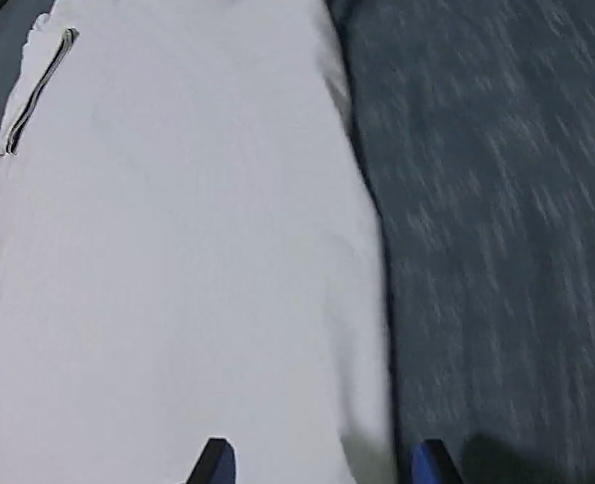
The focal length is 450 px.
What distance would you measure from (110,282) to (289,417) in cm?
17.4

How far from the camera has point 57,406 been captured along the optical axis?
31.4 cm

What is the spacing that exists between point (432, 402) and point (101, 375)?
233mm

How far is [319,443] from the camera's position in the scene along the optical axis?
0.18 meters

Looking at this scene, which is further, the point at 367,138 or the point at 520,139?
the point at 367,138

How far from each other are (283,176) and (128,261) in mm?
130

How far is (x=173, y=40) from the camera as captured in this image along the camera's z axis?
12.91 inches

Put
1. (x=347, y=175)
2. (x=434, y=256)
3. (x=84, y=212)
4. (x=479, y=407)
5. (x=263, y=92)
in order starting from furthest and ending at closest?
1. (x=84, y=212)
2. (x=263, y=92)
3. (x=347, y=175)
4. (x=434, y=256)
5. (x=479, y=407)

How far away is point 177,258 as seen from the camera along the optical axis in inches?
10.37

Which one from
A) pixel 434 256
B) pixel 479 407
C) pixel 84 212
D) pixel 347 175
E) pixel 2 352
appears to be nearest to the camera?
pixel 479 407

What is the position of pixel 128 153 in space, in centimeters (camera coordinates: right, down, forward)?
(-12.6, -7.1, 31.5)

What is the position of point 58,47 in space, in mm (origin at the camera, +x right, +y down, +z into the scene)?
(-292, -257, 461)

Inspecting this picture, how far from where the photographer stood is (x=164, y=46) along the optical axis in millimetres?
334

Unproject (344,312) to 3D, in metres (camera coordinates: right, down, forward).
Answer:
(0.021, 0.031, 0.195)

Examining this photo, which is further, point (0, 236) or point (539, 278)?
point (0, 236)

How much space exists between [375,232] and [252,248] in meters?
0.07

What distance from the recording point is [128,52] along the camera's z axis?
37.0 centimetres

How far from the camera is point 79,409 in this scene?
0.30 metres

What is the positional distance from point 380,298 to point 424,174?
60 millimetres

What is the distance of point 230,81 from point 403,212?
0.478ft

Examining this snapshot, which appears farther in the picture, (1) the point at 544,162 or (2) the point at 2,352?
(2) the point at 2,352

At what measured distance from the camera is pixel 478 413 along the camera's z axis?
15.2cm

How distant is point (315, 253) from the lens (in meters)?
0.21
